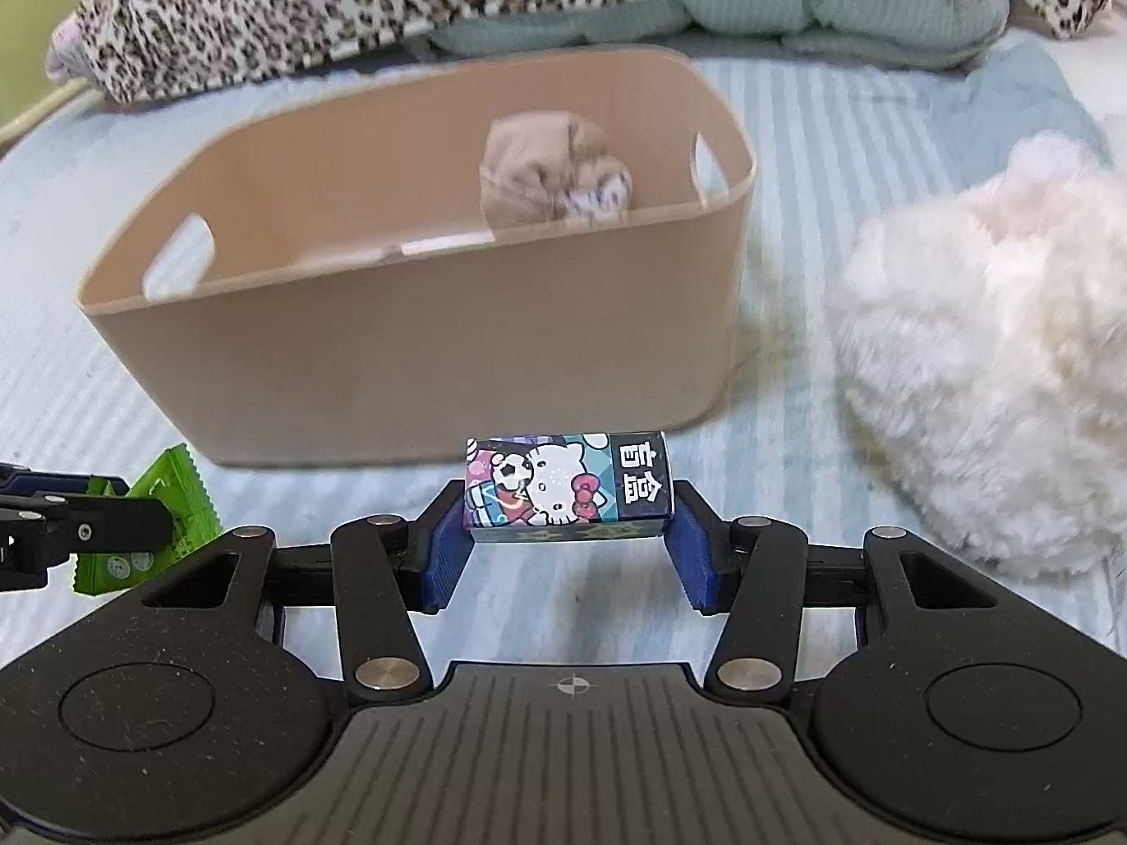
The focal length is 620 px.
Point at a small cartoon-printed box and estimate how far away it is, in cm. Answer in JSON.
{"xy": [541, 487], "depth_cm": 12.7}
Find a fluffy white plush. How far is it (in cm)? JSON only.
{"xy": [1025, 335], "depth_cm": 16.3}
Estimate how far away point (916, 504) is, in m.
0.216
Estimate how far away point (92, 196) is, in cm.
53.4
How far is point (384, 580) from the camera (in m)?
0.079
